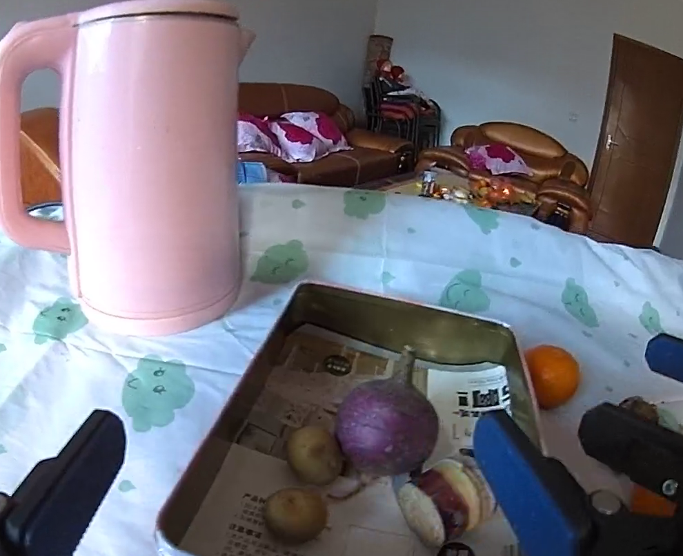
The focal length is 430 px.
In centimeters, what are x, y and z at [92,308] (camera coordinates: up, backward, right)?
(-2.2, -27.4, -18.4)

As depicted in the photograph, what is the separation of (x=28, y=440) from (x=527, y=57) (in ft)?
15.039

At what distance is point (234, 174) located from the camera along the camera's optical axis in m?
0.298

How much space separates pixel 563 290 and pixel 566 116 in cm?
407.2

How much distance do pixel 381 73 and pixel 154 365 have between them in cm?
437.1

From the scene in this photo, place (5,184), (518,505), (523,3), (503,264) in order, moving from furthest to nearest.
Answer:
(523,3)
(503,264)
(5,184)
(518,505)

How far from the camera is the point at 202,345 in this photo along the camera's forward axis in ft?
0.912

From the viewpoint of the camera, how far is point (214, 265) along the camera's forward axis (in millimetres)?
295

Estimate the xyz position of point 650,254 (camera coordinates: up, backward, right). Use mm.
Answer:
(36, -461, 424)

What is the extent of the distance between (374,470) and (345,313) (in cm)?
12.5

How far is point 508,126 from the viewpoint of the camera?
358.2 centimetres

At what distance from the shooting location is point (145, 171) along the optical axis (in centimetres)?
23.6

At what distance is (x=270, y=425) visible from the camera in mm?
219

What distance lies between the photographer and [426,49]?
4029 mm

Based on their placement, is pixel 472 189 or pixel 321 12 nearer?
pixel 472 189

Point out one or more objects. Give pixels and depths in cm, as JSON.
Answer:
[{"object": "pink kettle", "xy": [154, 165], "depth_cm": 23.7}, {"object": "orange", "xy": [552, 375], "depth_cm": 25.5}]

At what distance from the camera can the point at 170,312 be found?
0.278m

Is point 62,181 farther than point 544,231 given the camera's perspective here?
No
